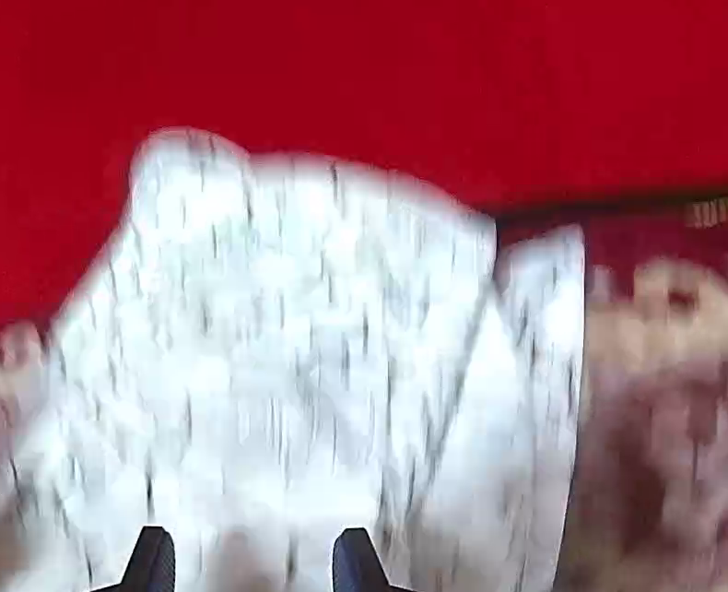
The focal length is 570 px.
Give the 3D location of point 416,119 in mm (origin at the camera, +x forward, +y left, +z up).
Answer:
(341, -35, 109)

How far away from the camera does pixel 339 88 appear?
0.36 m

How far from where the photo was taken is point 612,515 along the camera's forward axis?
17.8cm

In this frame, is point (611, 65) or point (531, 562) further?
point (611, 65)

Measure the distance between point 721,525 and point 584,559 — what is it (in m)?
0.05

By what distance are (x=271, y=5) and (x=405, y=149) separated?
0.491 feet

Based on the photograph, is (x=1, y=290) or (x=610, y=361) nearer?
(x=610, y=361)

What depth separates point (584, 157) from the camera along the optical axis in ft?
1.01

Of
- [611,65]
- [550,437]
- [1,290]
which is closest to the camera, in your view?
[550,437]

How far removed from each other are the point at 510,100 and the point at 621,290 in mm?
130

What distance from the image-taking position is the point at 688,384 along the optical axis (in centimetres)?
21.0

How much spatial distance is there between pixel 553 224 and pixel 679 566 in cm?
20.7

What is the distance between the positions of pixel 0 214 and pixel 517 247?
17.93 inches

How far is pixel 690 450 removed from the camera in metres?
0.19

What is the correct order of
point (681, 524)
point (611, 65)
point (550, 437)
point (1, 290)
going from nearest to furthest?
point (681, 524) < point (550, 437) < point (611, 65) < point (1, 290)

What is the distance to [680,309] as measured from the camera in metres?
0.24

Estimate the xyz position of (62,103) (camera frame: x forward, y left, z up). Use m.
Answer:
(0.434, 0.255, 0.182)

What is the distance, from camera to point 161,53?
0.40m

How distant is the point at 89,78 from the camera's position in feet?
1.40

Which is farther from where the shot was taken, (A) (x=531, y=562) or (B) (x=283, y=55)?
(B) (x=283, y=55)

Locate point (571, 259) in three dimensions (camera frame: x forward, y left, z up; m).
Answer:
(0.272, -0.105, 0.021)

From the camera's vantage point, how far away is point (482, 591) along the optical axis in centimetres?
16.3

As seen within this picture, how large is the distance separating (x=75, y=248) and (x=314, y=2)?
273 mm
